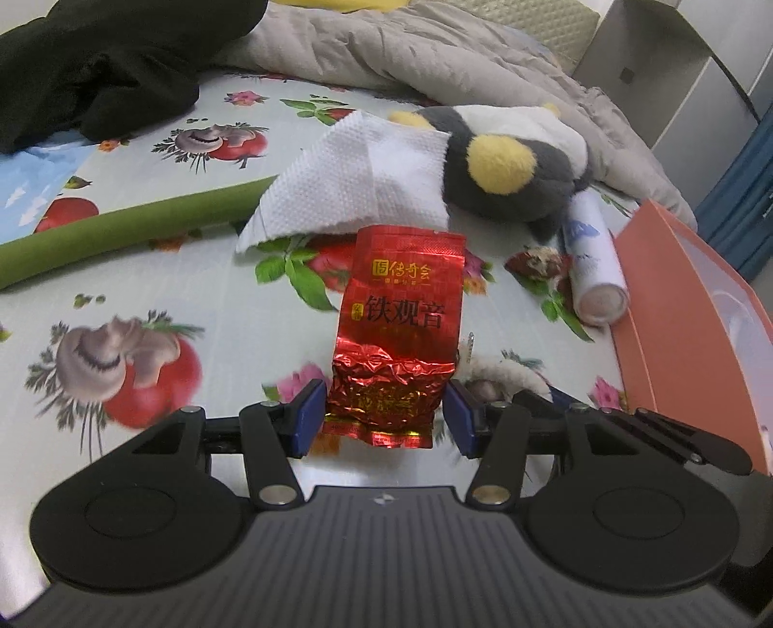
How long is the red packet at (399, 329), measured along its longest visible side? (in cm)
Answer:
~9.7 cm.
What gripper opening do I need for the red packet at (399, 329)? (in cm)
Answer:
~5.3 cm.
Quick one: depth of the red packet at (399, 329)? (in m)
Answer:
~0.154 m.
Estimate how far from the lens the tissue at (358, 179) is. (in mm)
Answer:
~262 mm.
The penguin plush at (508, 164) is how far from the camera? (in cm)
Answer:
~25.6 cm.
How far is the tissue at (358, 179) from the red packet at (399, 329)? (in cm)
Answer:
~15.3 cm.
